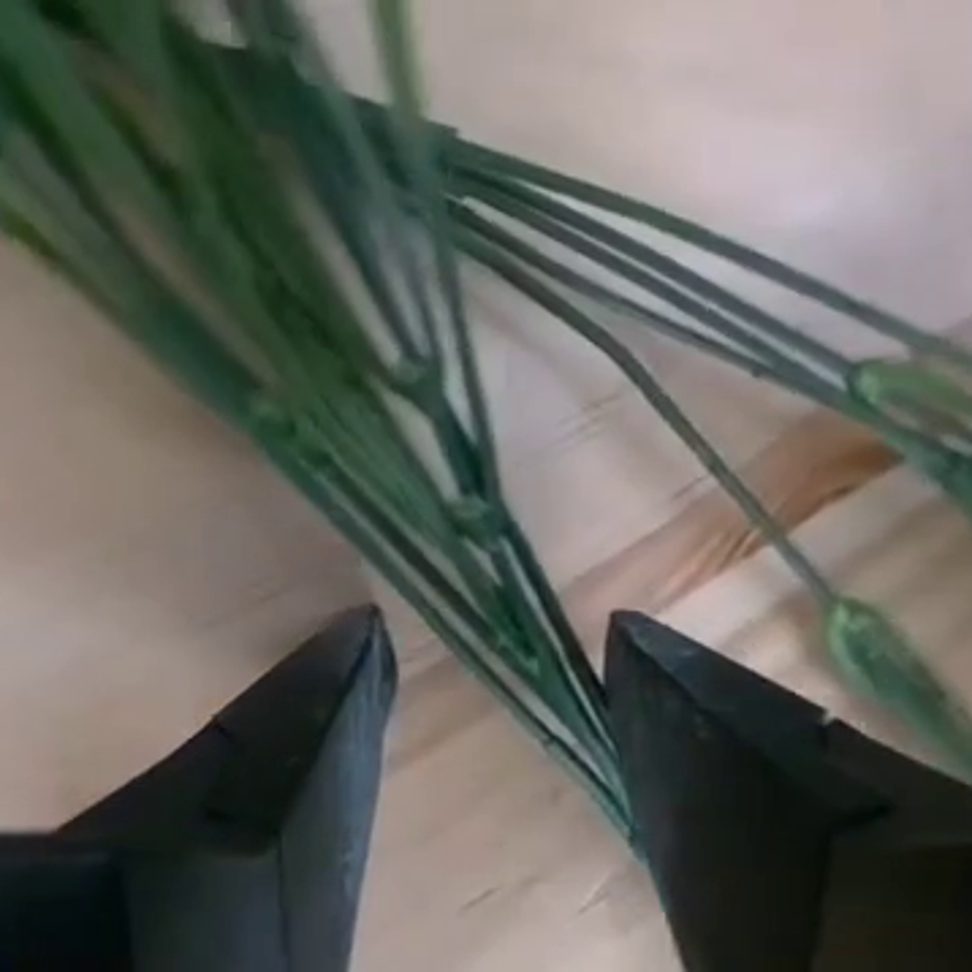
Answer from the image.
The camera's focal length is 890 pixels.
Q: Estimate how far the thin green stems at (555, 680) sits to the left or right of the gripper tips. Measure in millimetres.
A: right: 6
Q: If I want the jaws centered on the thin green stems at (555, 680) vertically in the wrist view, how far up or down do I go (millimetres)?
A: down: 2
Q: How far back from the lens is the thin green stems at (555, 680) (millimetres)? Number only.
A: 104
